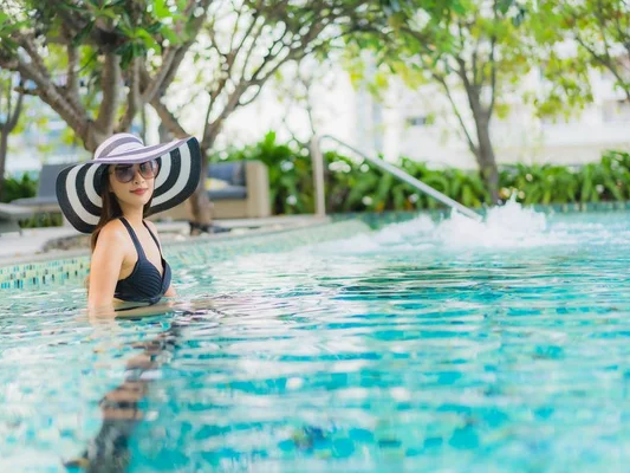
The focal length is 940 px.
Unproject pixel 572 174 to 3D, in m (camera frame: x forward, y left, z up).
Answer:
(15.89, -4.33, 1.04)

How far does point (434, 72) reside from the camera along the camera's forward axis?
14.8 meters

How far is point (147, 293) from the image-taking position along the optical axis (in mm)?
3882

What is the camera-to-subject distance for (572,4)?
569 inches

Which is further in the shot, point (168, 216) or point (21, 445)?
point (168, 216)

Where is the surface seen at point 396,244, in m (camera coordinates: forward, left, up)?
(8.54, -0.74, -0.07)

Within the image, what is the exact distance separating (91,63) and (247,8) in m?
2.17

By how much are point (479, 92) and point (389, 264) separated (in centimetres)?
992

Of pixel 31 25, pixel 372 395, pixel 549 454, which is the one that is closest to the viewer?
pixel 549 454

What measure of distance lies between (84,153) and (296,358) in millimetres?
22203

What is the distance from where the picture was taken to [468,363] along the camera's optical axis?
2.68m

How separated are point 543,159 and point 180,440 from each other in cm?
3753

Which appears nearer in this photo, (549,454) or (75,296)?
(549,454)

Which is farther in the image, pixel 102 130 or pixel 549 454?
pixel 102 130

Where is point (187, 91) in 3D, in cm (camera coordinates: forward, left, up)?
(1744, 236, 268)

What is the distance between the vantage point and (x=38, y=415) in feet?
7.74

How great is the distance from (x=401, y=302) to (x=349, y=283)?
0.98 metres

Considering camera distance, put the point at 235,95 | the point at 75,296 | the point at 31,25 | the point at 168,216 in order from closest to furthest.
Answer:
the point at 75,296 → the point at 31,25 → the point at 235,95 → the point at 168,216

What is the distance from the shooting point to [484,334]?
3143 millimetres

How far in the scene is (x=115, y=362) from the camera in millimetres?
2890

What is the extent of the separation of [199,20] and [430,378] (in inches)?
259

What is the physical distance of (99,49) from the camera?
7403 millimetres

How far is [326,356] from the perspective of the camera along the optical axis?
2875mm
